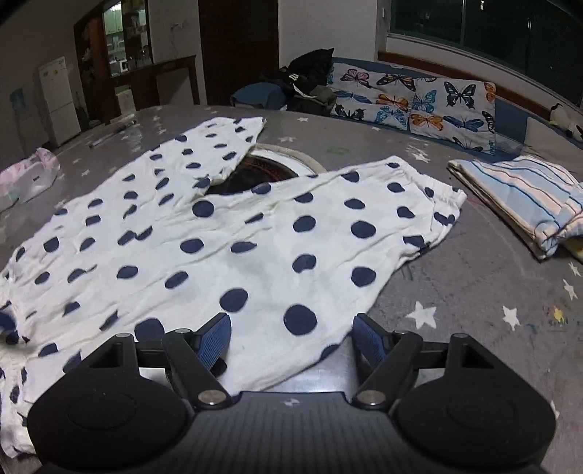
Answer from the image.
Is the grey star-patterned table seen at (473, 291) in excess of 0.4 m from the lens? nope
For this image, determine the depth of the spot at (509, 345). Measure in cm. 14.7 cm
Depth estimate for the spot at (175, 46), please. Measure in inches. 81.0 in
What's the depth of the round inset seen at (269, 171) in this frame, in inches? 12.8 in
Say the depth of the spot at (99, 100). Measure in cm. 300.8 cm
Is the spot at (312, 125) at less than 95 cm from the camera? yep
